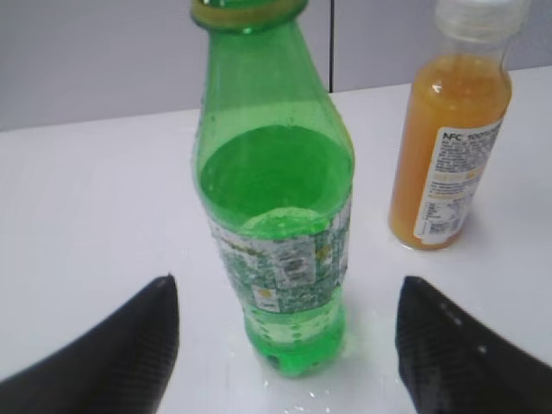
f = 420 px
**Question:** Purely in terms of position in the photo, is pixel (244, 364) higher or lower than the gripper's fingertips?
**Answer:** lower

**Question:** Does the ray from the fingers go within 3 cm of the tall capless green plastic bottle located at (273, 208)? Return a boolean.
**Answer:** true

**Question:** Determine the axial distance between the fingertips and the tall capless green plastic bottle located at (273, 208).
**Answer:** about 0.04 m

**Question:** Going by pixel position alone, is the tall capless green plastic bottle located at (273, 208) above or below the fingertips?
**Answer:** above

